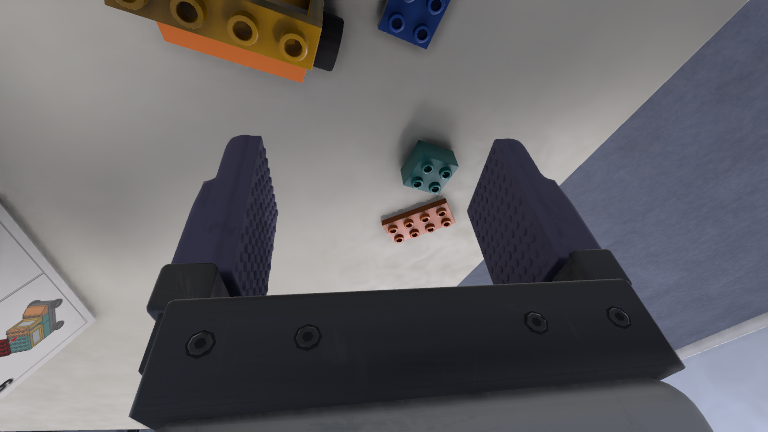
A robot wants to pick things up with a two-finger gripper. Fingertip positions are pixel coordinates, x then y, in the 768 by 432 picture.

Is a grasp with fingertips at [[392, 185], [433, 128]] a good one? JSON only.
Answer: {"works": true}

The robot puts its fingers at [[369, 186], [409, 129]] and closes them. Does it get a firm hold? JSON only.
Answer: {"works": false, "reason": "misses"}

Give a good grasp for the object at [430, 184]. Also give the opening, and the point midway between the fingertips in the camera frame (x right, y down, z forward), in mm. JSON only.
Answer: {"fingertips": [[396, 154], [456, 173]], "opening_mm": 55, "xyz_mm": [34, -41, 274]}

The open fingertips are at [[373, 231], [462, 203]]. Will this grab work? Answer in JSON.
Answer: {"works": true}

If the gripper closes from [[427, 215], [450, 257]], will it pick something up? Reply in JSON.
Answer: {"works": false, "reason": "finger_hits_object"}

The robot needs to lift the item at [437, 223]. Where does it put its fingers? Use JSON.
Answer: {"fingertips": [[408, 203], [426, 236]]}

